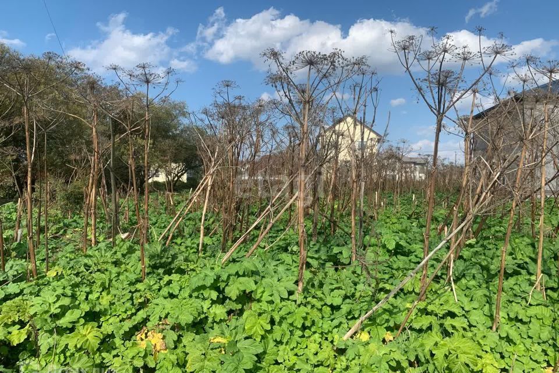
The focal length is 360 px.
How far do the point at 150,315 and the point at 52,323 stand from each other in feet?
2.47

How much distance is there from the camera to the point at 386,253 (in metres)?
3.94

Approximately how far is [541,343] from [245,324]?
231 centimetres

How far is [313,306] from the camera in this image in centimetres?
309

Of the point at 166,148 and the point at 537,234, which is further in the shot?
the point at 166,148

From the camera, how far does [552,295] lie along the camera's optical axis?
3.20 meters

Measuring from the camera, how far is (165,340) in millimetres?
2783

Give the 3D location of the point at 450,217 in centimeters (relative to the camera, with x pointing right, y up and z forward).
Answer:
(290, -53, 602)

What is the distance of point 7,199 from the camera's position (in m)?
11.5

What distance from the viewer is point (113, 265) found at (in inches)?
148

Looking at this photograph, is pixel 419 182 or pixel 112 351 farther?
pixel 419 182

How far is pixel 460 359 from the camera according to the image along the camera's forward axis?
8.02ft

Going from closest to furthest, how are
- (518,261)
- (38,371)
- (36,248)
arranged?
(38,371) < (518,261) < (36,248)

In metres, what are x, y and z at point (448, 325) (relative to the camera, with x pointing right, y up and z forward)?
(1.31, -1.08, 2.77)

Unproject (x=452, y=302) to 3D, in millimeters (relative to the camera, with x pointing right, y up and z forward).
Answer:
(1433, -961, 2939)

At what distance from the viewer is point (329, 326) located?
9.53 ft

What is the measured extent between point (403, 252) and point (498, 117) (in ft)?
5.91

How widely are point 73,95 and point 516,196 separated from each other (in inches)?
176

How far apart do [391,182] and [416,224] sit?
1041 cm

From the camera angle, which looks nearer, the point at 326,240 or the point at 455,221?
the point at 455,221

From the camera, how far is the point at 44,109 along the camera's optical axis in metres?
4.60

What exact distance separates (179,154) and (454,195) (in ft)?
41.5

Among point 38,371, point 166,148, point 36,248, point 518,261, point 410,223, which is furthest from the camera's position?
point 166,148
